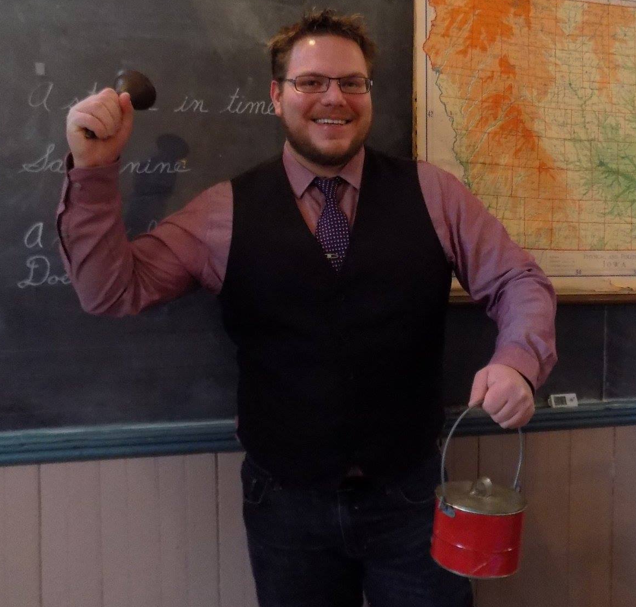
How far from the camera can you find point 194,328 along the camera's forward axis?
50.5 inches

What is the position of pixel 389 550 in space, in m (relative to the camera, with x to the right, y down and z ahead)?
(0.14, 0.47, 1.10)

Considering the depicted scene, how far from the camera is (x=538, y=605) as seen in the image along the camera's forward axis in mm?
1475

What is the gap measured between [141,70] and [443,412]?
0.96 m

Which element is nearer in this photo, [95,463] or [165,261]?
[165,261]

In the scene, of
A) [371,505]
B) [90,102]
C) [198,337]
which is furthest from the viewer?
[198,337]

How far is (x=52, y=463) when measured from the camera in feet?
4.09

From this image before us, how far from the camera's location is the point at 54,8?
3.83ft

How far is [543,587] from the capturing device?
1.47 meters

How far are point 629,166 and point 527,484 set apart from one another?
2.76 feet

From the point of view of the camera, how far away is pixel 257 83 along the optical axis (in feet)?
4.11

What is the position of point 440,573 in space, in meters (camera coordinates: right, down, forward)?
(0.23, 0.51, 1.09)

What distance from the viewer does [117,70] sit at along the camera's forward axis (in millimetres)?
1198

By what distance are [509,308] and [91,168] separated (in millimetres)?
736

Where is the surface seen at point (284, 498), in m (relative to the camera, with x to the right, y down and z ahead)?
(-0.06, 0.37, 1.10)

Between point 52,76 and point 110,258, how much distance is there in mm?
509

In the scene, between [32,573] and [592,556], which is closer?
[32,573]

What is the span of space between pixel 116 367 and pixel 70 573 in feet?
1.52

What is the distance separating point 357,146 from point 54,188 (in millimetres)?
642

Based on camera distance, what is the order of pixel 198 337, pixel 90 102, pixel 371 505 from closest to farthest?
pixel 90 102 → pixel 371 505 → pixel 198 337

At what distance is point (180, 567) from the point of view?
51.6 inches

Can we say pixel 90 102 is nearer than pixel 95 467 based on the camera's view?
Yes

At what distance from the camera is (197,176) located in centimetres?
125
